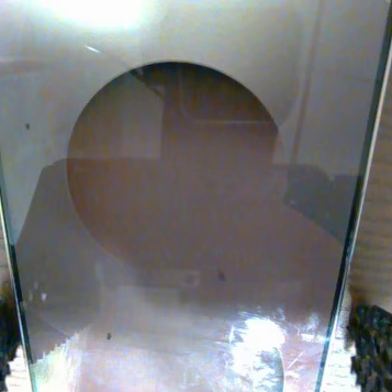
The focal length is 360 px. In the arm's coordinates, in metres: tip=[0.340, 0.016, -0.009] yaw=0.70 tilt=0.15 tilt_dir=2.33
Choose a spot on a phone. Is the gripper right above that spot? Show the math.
Phone: at (179, 198)
Going straight down, the gripper lands at: (188, 324)
Offset right in the image ≈ -0.002 m
Offset up in the image ≈ 0.037 m
Image right, in the arm's axes = (cos(yaw), sin(yaw)) = (cos(0.70), sin(0.70)) = (0.765, 0.644)
Image up, in the arm's axes = (-sin(yaw), cos(yaw)) = (-0.644, 0.765)
Move = offset right * image right + offset up * image up = -0.002 * (0.765, 0.644) + 0.037 * (-0.644, 0.765) = (-0.025, 0.027) m
Goal = tip + move = (0.340, 0.016) + (-0.025, 0.027) = (0.315, 0.043) m
Length of the move = sqrt((-0.025)^2 + 0.027^2) = 0.037 m
Lined up (within 0.02 m)? 0.037 >= 0.02, so no
